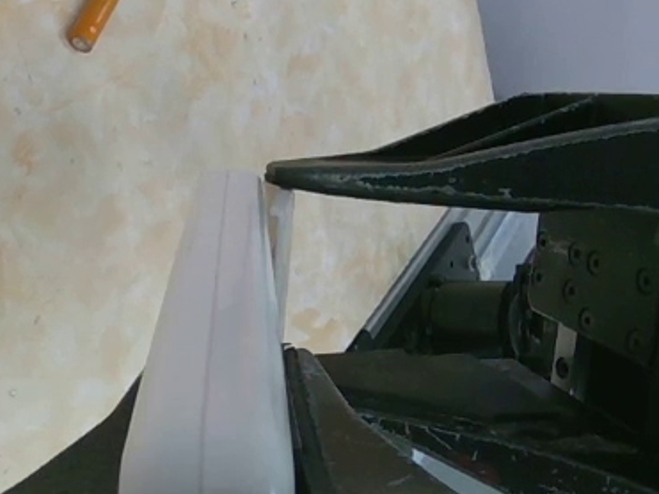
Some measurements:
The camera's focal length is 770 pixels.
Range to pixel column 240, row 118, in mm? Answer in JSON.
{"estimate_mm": 396}
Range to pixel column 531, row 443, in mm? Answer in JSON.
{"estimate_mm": 175}
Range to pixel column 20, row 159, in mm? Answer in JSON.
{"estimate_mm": 275}
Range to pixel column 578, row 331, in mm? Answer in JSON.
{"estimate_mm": 208}
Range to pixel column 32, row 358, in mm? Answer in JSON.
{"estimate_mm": 278}
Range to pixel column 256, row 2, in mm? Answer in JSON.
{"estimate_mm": 409}
